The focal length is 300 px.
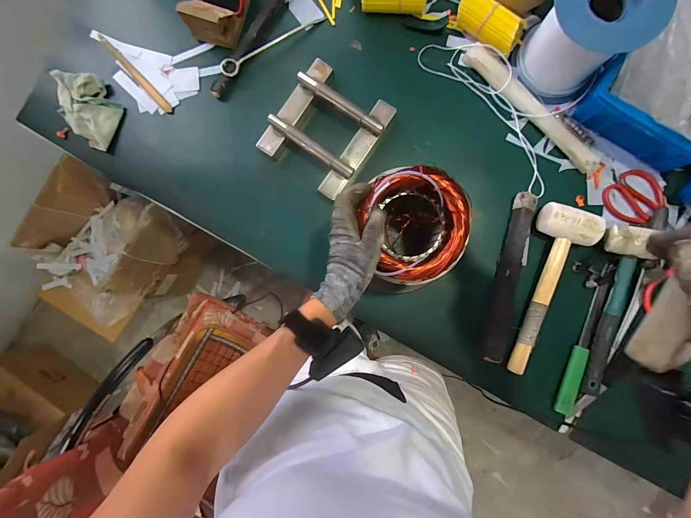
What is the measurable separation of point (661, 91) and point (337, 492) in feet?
2.147

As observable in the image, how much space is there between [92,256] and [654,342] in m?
1.369

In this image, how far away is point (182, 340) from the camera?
2.559ft

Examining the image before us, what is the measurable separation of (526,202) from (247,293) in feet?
3.579

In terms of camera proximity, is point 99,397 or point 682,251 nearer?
point 682,251

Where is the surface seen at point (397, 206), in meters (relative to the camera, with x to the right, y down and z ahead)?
(0.093, -0.094, 0.541)

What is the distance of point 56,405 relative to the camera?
114.5cm

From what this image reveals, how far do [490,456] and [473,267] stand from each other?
1083mm

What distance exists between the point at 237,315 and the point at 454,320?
0.567 metres

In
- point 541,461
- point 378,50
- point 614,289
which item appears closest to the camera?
point 614,289

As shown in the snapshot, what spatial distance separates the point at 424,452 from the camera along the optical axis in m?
0.308

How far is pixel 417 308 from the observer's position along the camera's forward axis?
1.886 feet

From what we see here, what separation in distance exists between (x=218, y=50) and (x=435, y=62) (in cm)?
41.5

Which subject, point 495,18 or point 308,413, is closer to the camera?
point 308,413

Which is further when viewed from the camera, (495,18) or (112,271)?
(112,271)

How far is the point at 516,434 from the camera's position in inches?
48.68

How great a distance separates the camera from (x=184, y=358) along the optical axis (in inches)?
29.63

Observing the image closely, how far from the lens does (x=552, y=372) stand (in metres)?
0.530

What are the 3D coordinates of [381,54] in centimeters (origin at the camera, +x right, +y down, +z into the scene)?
(6.8, -38.3, 56.6)

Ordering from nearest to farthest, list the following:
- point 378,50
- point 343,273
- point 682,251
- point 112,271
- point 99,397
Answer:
1. point 682,251
2. point 343,273
3. point 378,50
4. point 99,397
5. point 112,271

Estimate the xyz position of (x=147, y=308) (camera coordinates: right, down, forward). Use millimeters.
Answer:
(-820, 205, 1253)

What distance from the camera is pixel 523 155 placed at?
53.6 cm

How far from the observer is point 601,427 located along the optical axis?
0.496 meters
